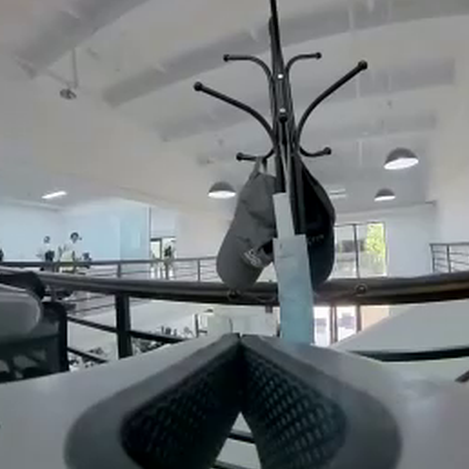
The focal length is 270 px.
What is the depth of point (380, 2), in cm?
254.0
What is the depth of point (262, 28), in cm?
311.4
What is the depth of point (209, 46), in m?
3.42
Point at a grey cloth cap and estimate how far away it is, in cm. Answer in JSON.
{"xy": [246, 251], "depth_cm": 58.5}
